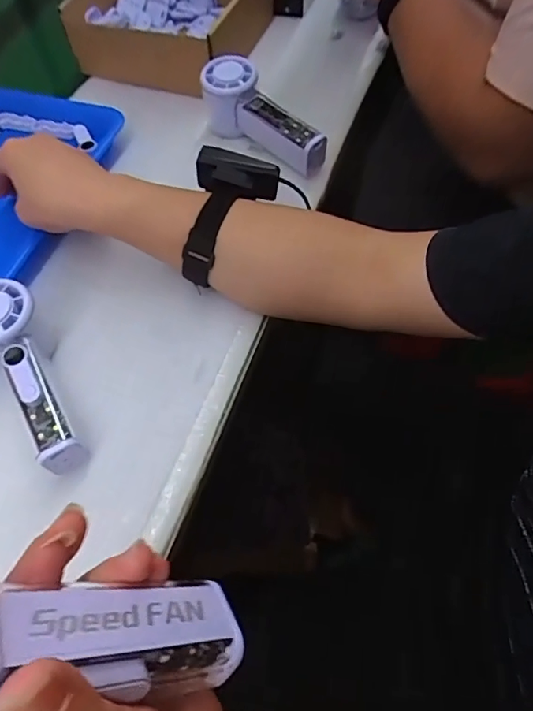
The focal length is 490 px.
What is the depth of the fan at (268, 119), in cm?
49.9
